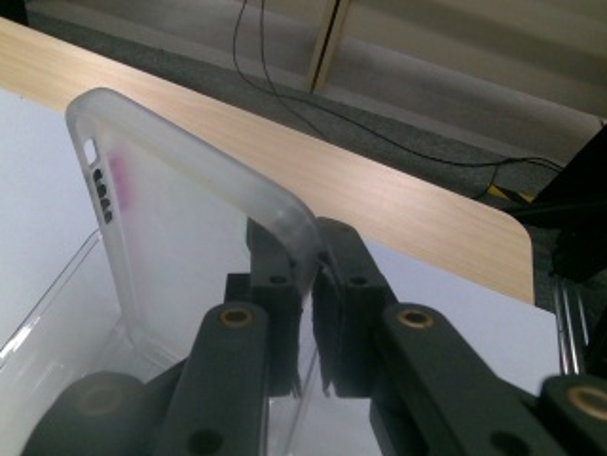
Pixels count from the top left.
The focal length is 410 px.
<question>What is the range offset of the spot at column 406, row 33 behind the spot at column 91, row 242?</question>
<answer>105.7 centimetres</answer>
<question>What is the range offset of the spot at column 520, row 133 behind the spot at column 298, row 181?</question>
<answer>134.8 centimetres</answer>
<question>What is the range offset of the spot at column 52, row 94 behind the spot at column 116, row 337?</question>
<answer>12.5 centimetres</answer>
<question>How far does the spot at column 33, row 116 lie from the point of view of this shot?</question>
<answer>27.6 centimetres</answer>
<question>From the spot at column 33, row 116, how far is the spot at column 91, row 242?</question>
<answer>12.1 centimetres</answer>
